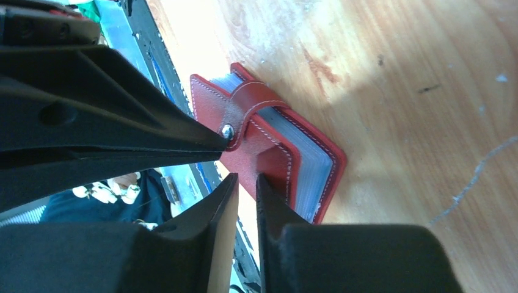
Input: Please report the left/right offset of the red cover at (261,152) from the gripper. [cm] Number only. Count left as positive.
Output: -0.8
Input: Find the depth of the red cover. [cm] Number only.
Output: 13.1
